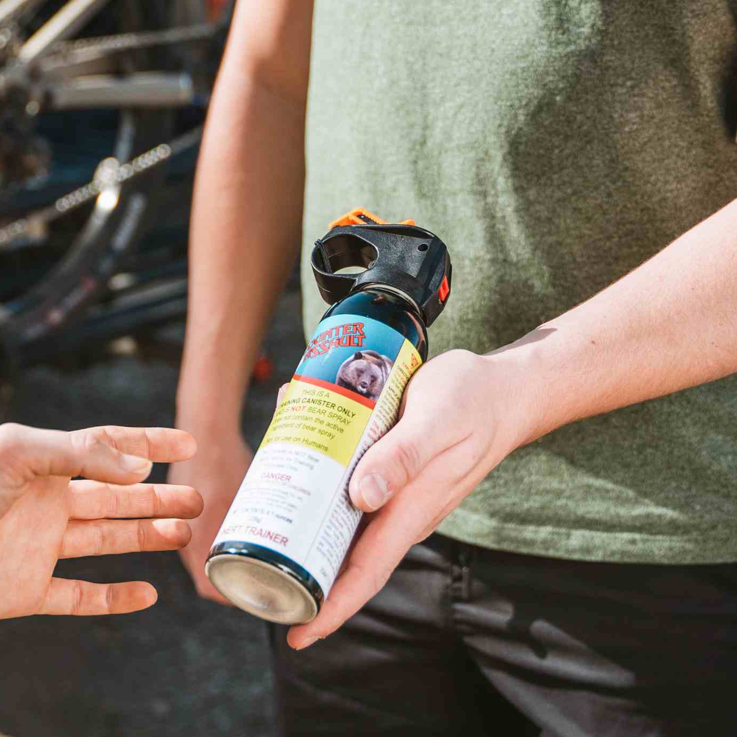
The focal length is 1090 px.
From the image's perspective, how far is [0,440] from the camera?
2.81 ft

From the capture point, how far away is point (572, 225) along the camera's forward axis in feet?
3.41

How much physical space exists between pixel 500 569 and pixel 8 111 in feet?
7.88

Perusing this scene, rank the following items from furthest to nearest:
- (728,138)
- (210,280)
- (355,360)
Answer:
(210,280)
(728,138)
(355,360)

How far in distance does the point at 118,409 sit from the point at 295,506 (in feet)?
10.3

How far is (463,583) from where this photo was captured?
1.14m

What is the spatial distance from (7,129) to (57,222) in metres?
0.47

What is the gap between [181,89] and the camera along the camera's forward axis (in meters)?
3.23

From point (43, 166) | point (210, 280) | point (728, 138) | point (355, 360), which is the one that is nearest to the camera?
point (355, 360)

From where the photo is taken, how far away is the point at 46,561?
3.05 feet

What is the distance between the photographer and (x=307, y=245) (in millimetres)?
1237

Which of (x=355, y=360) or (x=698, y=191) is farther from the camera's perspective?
(x=698, y=191)

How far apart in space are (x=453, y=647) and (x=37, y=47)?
8.37ft

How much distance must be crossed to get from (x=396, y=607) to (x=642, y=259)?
45 cm

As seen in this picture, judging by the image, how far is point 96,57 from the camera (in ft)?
10.6

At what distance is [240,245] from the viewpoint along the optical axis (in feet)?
4.29

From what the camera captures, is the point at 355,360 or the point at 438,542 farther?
the point at 438,542

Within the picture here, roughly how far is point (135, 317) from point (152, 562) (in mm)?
735

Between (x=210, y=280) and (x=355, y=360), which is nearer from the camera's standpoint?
(x=355, y=360)

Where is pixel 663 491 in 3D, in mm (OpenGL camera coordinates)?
(286, -118, -1055)

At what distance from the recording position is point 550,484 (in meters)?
1.08

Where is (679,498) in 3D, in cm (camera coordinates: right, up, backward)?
(30, -13, -105)

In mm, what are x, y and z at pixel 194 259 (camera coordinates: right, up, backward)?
(-217, 135, -1351)
